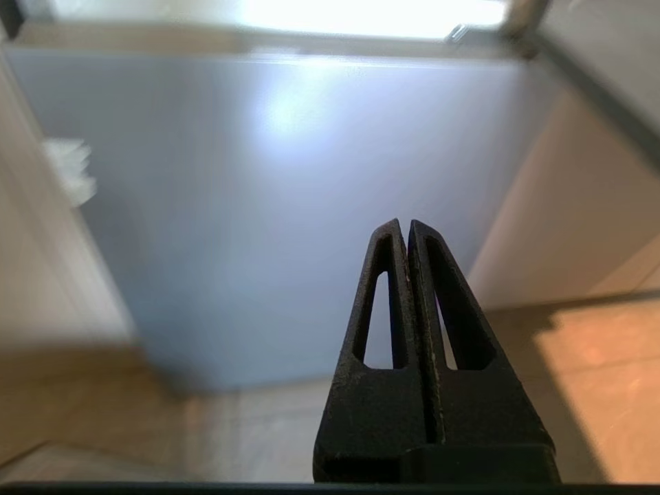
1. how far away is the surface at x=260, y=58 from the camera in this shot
46.1 centimeters
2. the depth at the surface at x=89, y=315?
88.4 centimeters
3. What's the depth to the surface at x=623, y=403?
103.6 centimeters
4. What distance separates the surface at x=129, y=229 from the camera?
60.8 centimeters
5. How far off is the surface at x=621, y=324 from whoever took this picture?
118.9 centimeters
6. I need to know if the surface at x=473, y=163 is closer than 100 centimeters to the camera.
yes
